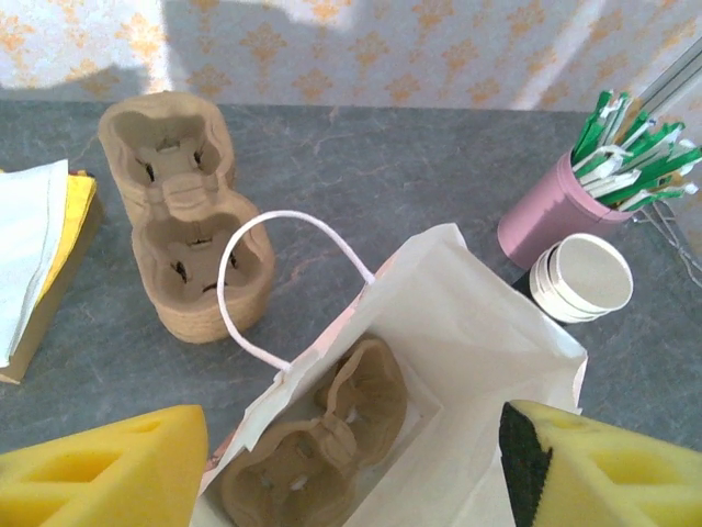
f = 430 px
Does the spot at pixel <192, 348> appear closer to the camera than the brown pulp tray near <319, 445> in this picture? (yes/no)
=> No
For this image, determine the depth of the spot at pixel <32, 315>. I need it in mm. Tell me briefly.
=> Depth: 393 millimetres.
Give the depth of the spot at pixel <216, 198> relative to the camera. I need it in mm. Tell me briefly.
=> Depth: 375 millimetres.
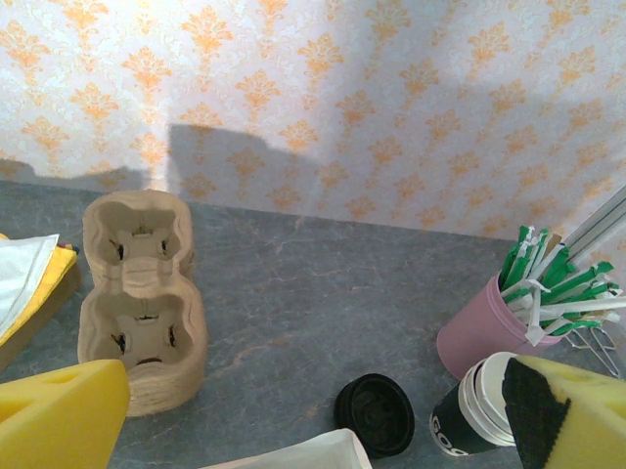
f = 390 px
Does the brown pulp cup tray near <142, 293> appear closer to the camera than the lid near <375, 413> in this picture? (yes/no)
=> Yes
For this image, determine the depth of the spot at pixel <255, 414>. I need it in mm. Tell me briefly.
=> Depth: 456 millimetres.
Give the depth of the spot at pixel <110, 236> relative to the camera. I need it in mm. Tell me briefly.
=> Depth: 410 millimetres.
